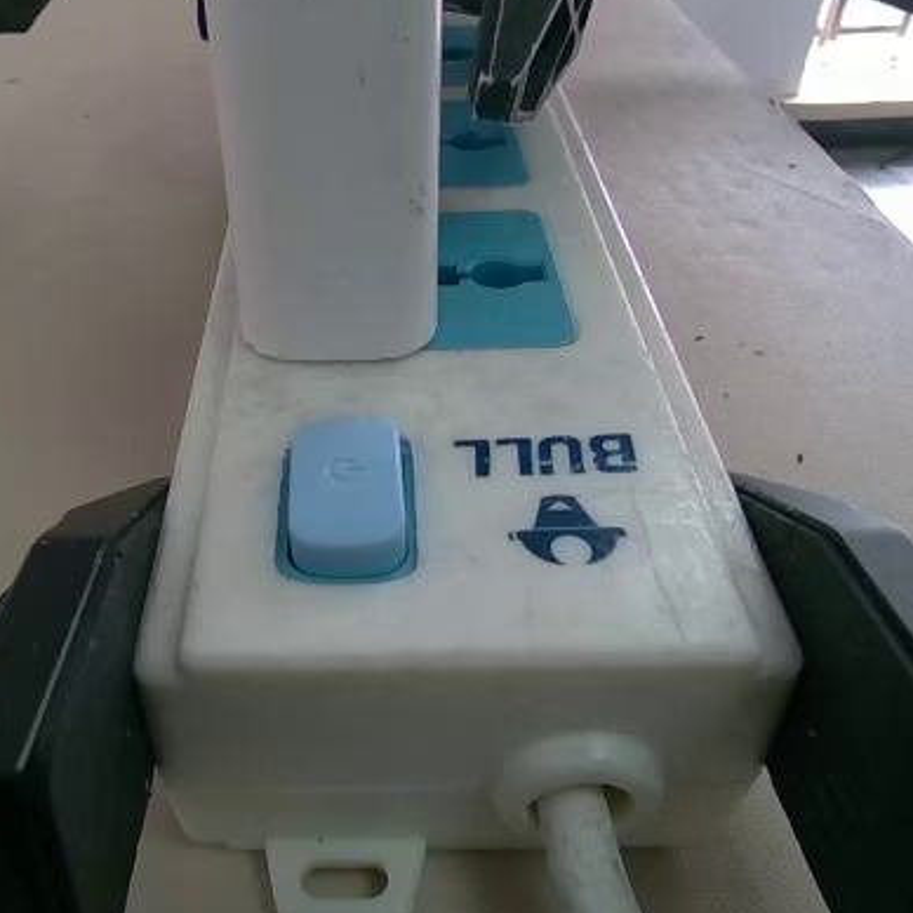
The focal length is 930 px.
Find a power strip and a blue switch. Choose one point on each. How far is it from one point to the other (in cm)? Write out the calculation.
Power strip: at (467, 577), depth ≈ 8.4 cm
Blue switch: at (347, 497), depth ≈ 8.7 cm
Difference across the image ≈ 1.3 cm
Depth difference = 8.7 − 8.4 = 0.3 cm
Distance = √(difference across the image² + depth difference²) = √(1.3² + 0.3²) = 1.3 cm
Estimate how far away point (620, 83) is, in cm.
24.3
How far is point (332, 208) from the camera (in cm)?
9.8
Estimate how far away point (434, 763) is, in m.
0.086
